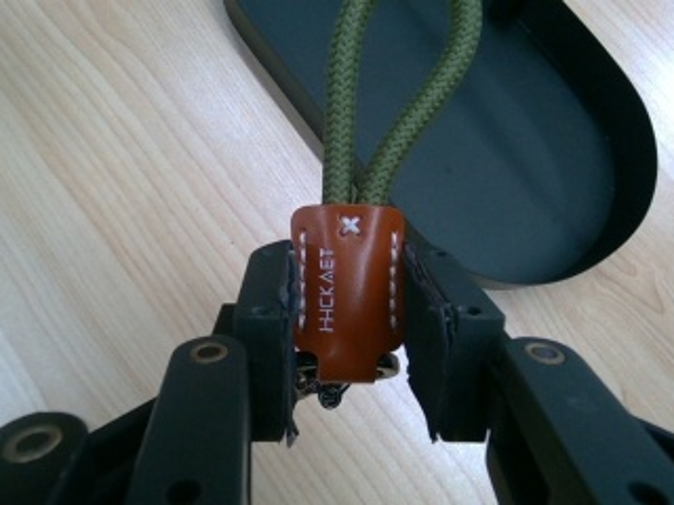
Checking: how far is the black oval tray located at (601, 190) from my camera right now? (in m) 0.276 m
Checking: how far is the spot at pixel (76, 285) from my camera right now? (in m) 0.228 m
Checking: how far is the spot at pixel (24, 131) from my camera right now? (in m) 0.240 m
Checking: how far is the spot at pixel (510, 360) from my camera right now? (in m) 0.069 m
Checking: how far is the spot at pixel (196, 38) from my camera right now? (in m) 0.264 m
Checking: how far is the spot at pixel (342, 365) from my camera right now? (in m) 0.084 m
